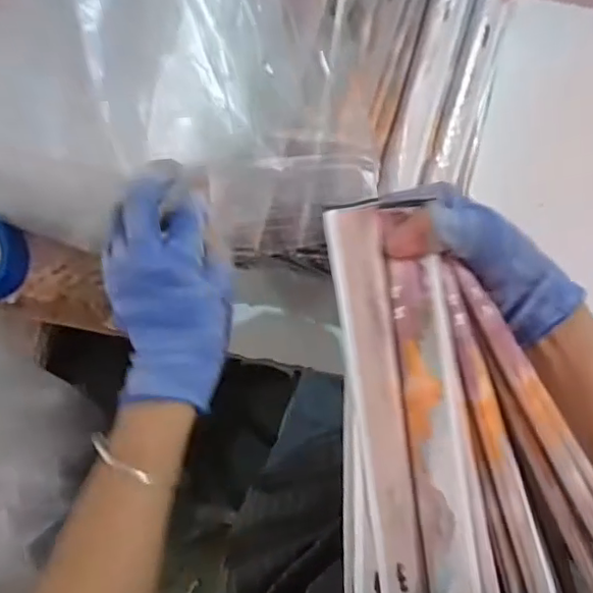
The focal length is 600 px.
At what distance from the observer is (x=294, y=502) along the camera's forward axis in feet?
1.54

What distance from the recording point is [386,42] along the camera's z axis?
18.91 inches

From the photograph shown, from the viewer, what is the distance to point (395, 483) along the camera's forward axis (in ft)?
0.99

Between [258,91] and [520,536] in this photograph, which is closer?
[520,536]

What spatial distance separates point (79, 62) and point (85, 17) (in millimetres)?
28

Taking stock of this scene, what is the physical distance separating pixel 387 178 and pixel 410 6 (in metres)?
0.13

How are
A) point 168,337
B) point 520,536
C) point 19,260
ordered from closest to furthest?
point 520,536 → point 168,337 → point 19,260

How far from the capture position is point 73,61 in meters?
0.43

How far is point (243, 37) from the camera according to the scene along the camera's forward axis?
451 mm

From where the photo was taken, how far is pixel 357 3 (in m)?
0.48

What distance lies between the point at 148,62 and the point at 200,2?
5.3 centimetres

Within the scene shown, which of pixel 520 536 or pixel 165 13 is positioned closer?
pixel 520 536

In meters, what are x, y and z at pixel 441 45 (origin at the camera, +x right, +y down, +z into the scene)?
(0.112, -0.179, 0.477)

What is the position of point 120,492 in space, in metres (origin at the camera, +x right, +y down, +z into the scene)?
(-0.106, 0.123, 0.371)

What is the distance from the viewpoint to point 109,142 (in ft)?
1.40

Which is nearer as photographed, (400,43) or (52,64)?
(52,64)

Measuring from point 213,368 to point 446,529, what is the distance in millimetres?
190

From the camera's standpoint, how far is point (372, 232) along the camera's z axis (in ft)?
1.09

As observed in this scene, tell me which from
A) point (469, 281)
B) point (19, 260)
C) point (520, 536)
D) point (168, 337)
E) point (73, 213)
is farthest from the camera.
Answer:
point (19, 260)

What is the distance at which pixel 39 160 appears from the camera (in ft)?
1.46

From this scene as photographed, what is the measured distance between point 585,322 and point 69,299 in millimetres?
402

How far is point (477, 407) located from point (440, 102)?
26.1 cm

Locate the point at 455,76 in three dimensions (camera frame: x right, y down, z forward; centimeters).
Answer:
(12.4, -15.8, 47.6)
